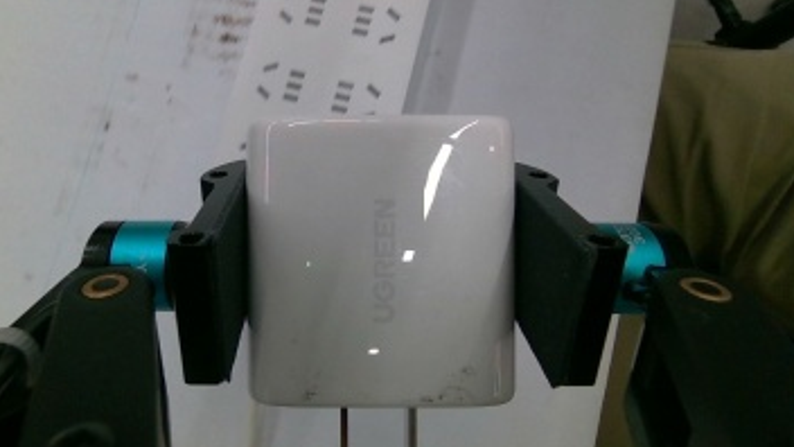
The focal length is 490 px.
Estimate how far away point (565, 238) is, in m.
0.075
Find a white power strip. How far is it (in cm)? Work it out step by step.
Pixel: (343, 3)
Endpoints: (255, 20), (414, 61)
Size in the image = sqrt((414 - 255)^2 + (61 - 20)^2) = 164 px
Real size: about 8.5 cm
Depth = focal length * real size / size in the image = 490 * 8.5 / 164 = 25.4 cm
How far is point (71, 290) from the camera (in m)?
0.070
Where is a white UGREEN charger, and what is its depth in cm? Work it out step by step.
Pixel: (384, 190)
Endpoints: (381, 118), (381, 405)
Size in the image = 405 - 118 = 287 px
Real size: about 5.1 cm
Depth = focal length * real size / size in the image = 490 * 5.1 / 287 = 8.7 cm
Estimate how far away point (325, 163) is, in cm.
8.5
